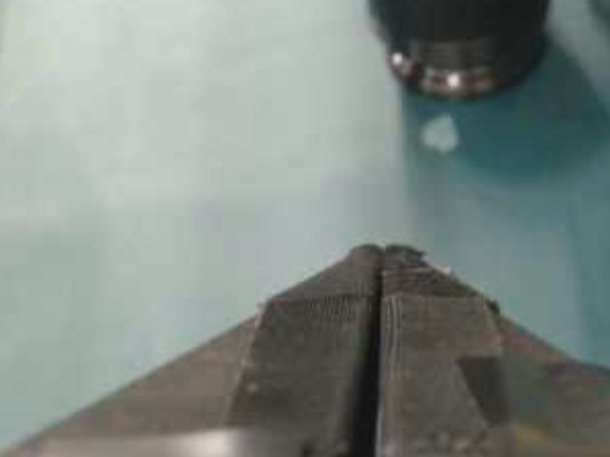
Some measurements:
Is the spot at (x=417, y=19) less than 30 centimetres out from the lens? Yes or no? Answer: No.
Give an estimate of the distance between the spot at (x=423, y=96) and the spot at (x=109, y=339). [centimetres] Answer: Approx. 15.6 centimetres.
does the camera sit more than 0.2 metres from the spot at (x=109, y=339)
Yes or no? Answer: Yes.
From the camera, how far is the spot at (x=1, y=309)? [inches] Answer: Approx. 18.8 inches.
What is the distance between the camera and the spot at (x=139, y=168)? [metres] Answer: Approx. 0.515 metres.
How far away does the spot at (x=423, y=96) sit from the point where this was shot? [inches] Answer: Approx. 20.0 inches.
